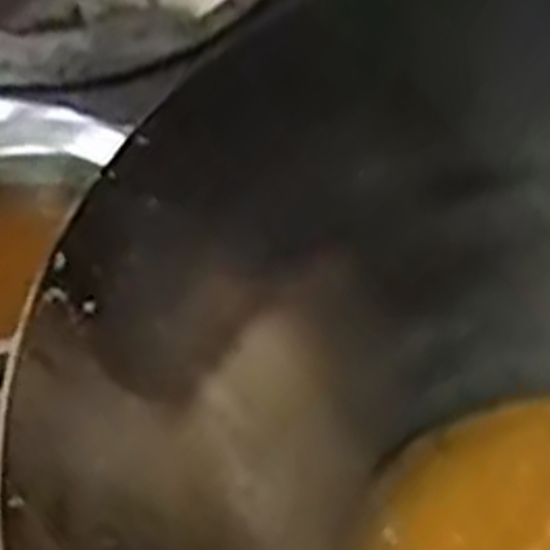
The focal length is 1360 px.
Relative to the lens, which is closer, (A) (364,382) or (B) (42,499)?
(B) (42,499)

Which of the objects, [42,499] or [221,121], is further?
[221,121]

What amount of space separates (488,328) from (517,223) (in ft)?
0.226

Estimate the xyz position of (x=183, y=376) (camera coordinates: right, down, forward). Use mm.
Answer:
(-51, 56, 751)

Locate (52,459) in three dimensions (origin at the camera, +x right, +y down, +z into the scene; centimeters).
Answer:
(-10.9, 9.1, 66.6)

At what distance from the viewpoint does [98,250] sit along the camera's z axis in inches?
28.24

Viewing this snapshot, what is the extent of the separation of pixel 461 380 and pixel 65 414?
280mm

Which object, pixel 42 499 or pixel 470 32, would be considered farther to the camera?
pixel 470 32

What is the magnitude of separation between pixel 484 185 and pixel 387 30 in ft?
0.389

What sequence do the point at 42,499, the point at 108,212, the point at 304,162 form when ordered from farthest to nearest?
1. the point at 304,162
2. the point at 108,212
3. the point at 42,499

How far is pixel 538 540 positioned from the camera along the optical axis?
770 millimetres

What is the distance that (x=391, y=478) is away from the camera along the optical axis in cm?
80.4

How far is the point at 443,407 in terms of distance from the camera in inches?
33.07

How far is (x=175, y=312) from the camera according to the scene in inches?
29.70

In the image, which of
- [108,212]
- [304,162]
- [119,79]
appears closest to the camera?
[108,212]

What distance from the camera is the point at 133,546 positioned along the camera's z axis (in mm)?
690

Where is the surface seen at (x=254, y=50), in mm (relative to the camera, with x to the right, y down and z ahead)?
(-12, -128, 777)

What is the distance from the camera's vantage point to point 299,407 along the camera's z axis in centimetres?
79.9

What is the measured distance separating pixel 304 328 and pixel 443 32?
19.6 centimetres

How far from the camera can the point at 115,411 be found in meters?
0.709

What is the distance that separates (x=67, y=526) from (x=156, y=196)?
19.4cm

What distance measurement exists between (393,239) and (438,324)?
6.2 centimetres

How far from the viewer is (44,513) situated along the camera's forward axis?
642mm
